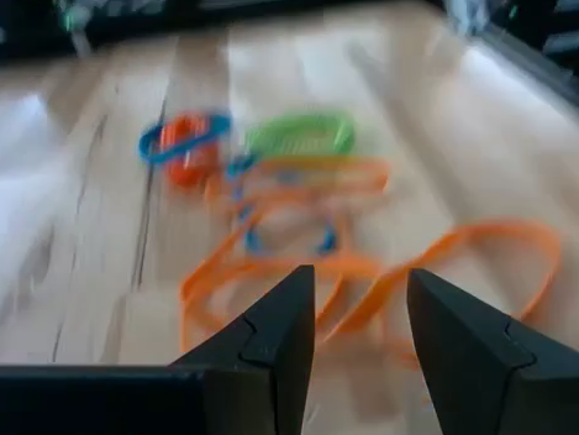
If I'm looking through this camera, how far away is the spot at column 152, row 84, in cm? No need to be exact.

The spot at column 152, row 84 sits about 30cm away.

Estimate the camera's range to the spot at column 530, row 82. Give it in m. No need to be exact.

Maybe 0.23m.

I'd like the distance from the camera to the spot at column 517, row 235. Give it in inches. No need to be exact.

I'd say 6in.

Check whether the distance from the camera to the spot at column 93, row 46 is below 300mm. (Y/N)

N

